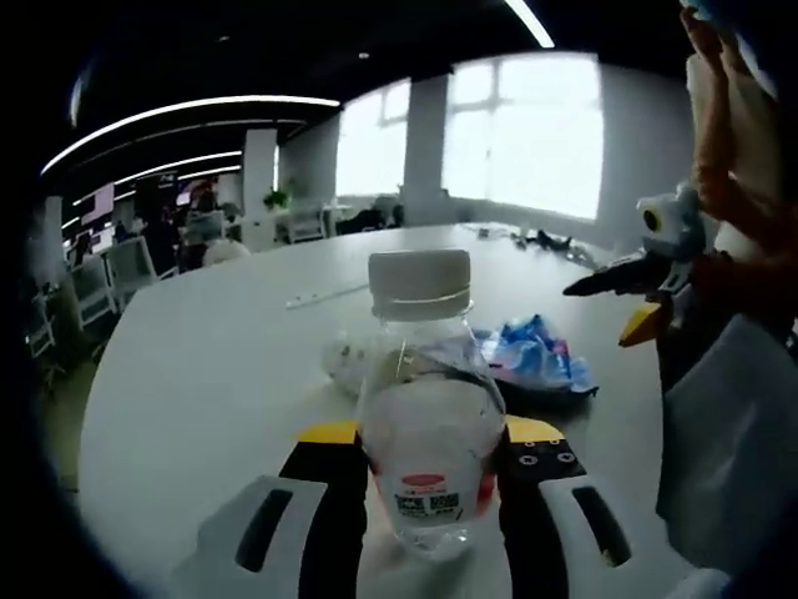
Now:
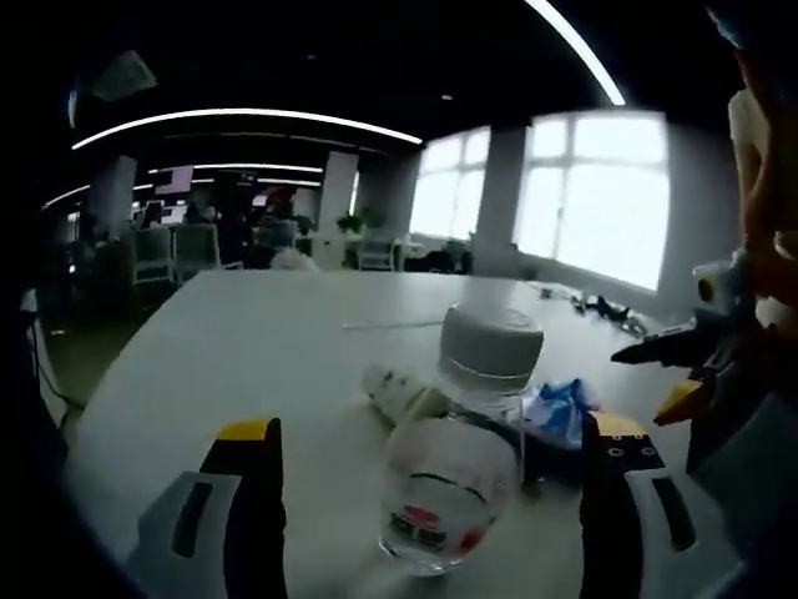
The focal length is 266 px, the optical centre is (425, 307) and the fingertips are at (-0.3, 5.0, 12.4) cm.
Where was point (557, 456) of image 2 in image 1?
[538, 398]
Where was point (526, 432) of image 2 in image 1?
[498, 378]
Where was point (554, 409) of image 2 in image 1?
[523, 351]
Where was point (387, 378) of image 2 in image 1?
[344, 354]
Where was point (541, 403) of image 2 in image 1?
[508, 346]
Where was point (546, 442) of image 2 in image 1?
[524, 387]
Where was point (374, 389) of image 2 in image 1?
[334, 368]
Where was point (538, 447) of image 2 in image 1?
[515, 392]
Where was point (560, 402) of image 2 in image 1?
[528, 342]
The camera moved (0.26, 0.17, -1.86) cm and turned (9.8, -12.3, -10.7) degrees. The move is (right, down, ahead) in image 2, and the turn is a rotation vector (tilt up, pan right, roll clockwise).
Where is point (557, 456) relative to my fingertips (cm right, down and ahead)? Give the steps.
In image 1: (538, 398)
Lens distortion: too large to triangulate
Estimated depth ≈ 19.5 cm
Right of the camera ≈ 12.3 cm
Down from the camera ≈ 13.8 cm
Offset = (right, down, depth) − fingertips = (12.3, 13.8, 19.5) − (-0.3, 5.0, 12.4) = (12.6, 8.8, 7.1) cm
Is that point where the fingertips would close? no
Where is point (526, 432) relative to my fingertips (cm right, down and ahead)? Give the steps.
In image 1: (498, 378)
Lens distortion: too large to triangulate
Estimated depth ≈ 21.5 cm
Right of the camera ≈ 9.5 cm
Down from the camera ≈ 11.7 cm
Offset = (right, down, depth) − fingertips = (9.5, 11.7, 21.5) − (-0.3, 5.0, 12.4) = (9.8, 6.7, 9.1) cm
Is that point where the fingertips would close? no
